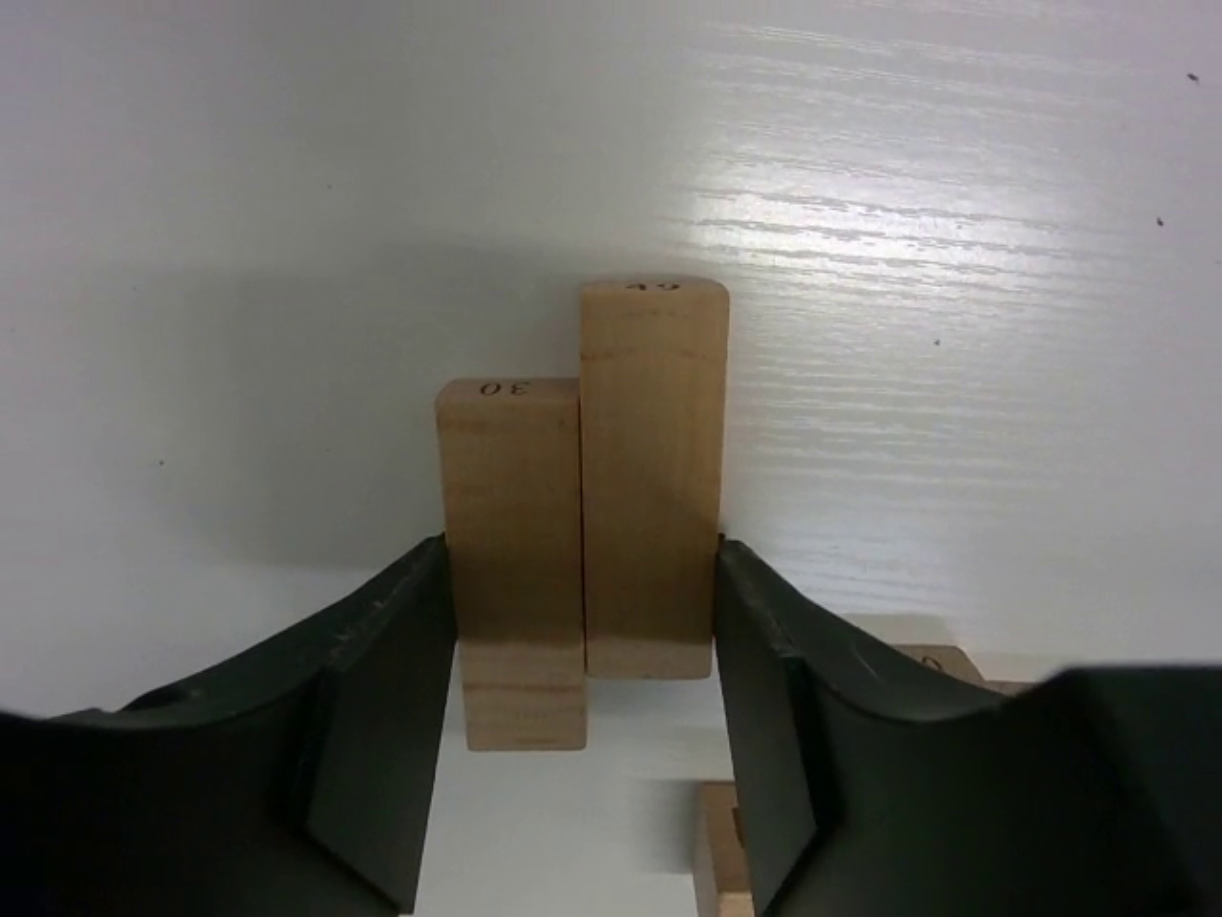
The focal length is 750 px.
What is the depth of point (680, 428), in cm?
12.5
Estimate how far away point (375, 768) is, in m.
0.095
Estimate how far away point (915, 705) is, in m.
0.063
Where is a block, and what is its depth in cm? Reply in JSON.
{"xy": [655, 335], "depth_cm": 12.0}
